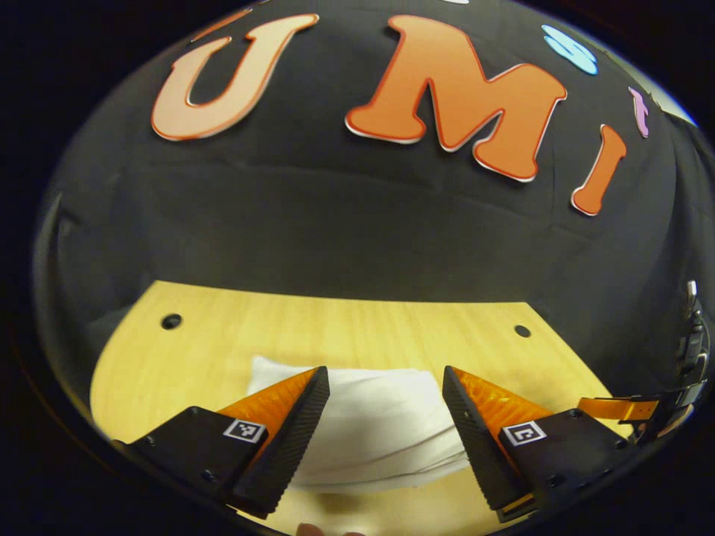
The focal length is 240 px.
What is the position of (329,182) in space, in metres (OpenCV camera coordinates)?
(-0.042, -0.134, 0.312)

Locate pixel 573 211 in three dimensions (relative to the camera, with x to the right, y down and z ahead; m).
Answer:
(0.490, -0.155, 0.365)

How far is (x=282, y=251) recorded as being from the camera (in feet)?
1.224

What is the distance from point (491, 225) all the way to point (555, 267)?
29.2 cm

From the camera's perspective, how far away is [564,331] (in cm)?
56.3

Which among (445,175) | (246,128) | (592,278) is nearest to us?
(246,128)

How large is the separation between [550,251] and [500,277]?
6.21 inches

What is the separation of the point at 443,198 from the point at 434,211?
0.027 m

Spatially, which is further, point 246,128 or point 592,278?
point 592,278

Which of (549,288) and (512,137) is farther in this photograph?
(549,288)

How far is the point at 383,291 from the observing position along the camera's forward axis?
447 mm

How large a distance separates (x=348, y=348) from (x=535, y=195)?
1.601 feet

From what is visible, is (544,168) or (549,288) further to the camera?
(549,288)

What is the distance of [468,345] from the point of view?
447 millimetres

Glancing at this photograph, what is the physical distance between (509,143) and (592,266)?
0.584m

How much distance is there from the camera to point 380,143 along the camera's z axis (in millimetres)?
284

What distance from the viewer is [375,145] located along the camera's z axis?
0.938 feet

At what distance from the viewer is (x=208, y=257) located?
0.364 metres

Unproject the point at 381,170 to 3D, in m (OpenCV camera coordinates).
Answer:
(0.030, -0.156, 0.308)

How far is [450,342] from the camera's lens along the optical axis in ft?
1.469

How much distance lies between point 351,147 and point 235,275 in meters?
0.306

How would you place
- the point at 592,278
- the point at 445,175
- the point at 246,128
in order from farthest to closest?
the point at 592,278, the point at 445,175, the point at 246,128

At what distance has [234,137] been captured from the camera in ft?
0.826
